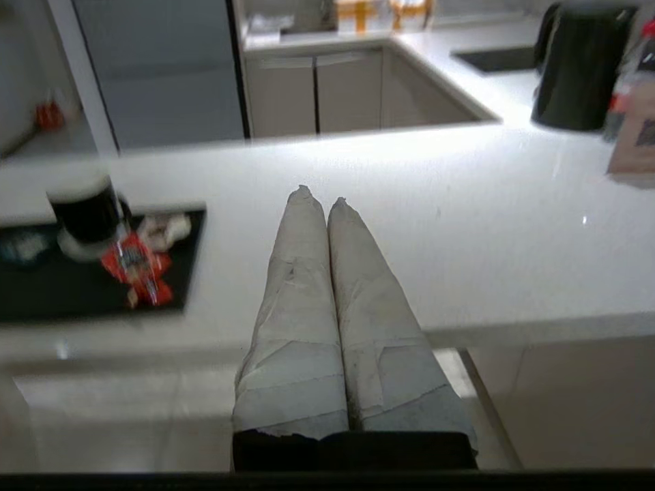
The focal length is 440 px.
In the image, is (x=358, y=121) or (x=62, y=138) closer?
(x=358, y=121)

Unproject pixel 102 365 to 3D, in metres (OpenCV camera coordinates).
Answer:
(-0.253, 0.135, 0.471)

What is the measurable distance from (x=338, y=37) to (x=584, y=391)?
5.714 ft

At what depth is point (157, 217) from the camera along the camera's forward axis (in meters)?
0.693

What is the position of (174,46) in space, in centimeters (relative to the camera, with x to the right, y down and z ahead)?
(-67.8, -88.1, 188.0)

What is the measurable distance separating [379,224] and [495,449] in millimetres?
959

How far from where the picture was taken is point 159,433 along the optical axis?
131.2 centimetres

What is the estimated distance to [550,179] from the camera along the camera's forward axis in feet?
2.579

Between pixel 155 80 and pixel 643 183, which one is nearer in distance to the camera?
pixel 643 183

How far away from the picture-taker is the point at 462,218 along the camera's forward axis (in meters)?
0.684

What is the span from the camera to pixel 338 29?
82.66 inches

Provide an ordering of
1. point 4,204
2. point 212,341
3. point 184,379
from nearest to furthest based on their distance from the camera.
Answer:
point 212,341
point 4,204
point 184,379

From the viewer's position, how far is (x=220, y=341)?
0.477 metres

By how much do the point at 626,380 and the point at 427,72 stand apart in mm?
1139

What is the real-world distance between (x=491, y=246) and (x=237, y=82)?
5.634 feet

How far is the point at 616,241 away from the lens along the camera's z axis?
2.077ft

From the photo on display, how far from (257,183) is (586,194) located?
54.9 cm

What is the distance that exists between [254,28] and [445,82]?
1.285 m

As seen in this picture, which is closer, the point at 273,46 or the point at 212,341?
the point at 212,341

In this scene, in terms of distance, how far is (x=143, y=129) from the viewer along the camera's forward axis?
206.1 centimetres

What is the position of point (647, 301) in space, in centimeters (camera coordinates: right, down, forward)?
(36.5, 6.4, 53.6)

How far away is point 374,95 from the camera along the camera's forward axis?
221.8 cm

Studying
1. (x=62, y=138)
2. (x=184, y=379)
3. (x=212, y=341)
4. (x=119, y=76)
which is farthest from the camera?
(x=62, y=138)
